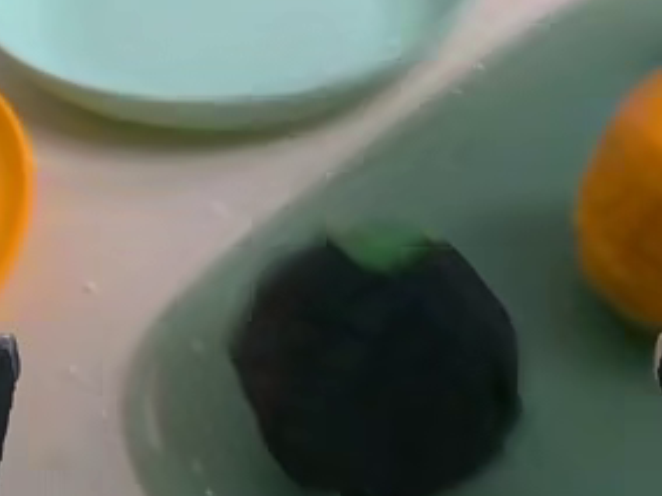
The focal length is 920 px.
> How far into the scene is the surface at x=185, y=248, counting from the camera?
27.0 centimetres
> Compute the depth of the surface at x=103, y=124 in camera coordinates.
31.1 centimetres
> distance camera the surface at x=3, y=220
26.3 centimetres
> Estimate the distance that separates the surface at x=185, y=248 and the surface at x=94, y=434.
6.9 centimetres
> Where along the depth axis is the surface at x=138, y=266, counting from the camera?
26.4 centimetres
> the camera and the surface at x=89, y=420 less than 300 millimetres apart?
Yes
